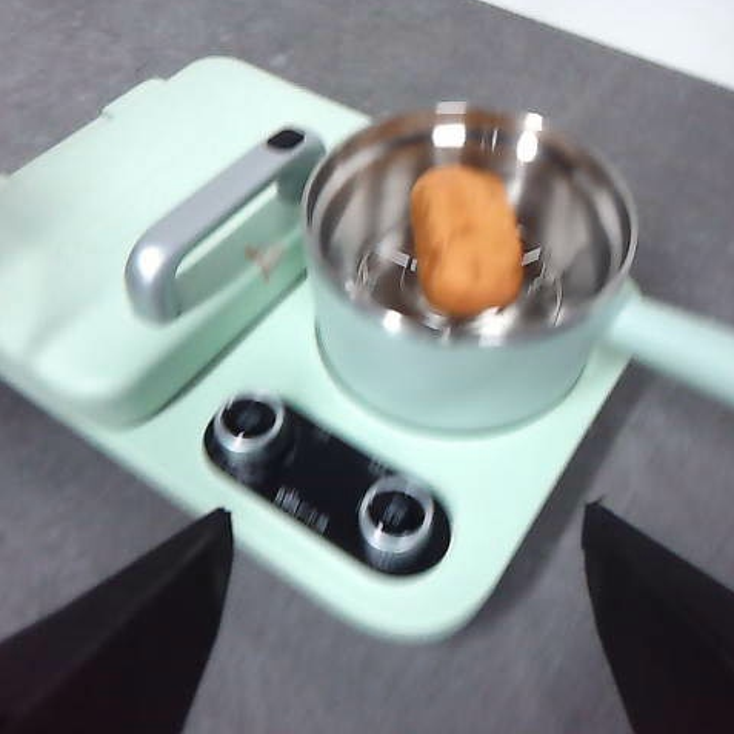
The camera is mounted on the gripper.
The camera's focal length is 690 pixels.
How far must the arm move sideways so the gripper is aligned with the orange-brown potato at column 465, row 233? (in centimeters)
Roughly 2.8 cm right.
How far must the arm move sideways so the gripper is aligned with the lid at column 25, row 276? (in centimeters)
Roughly 19.9 cm left.
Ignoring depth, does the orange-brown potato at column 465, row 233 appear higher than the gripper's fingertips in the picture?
Yep.
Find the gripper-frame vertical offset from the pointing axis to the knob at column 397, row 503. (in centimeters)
Move 10.0 cm down.
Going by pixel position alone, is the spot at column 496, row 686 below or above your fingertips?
In the 2D image, the spot at column 496, row 686 is below the fingertips.
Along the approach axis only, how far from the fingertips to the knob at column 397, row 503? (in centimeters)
Still 16.3 cm.
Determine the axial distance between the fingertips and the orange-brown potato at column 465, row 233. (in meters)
It's 0.218 m.
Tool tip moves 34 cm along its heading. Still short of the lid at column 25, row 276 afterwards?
Nope
